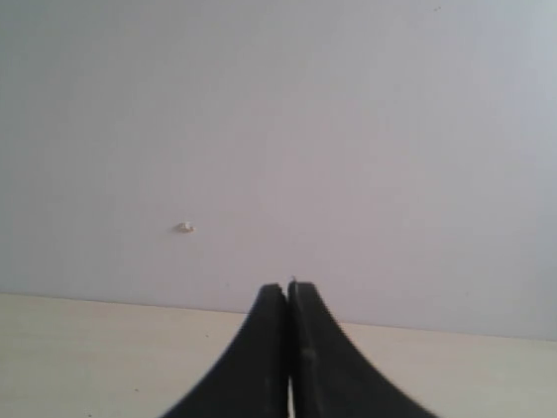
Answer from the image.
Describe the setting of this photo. A bare, pale flat surface stands in front of a plain wall.
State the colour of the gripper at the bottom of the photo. The gripper is black.
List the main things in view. A gripper, a flat surface and a wall.
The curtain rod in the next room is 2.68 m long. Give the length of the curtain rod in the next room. 2.68 m
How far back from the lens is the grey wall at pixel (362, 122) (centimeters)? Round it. 72 centimeters
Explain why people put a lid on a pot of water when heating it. A lid keeps the heat in, so the water boils sooner.
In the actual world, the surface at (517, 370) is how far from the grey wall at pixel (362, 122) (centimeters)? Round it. 49 centimeters
